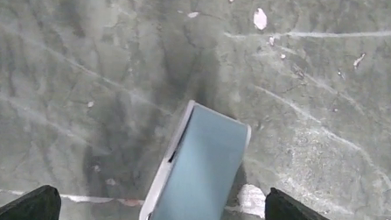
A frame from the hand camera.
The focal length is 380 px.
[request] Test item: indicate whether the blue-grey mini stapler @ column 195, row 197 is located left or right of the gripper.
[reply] Going by the photo, right.
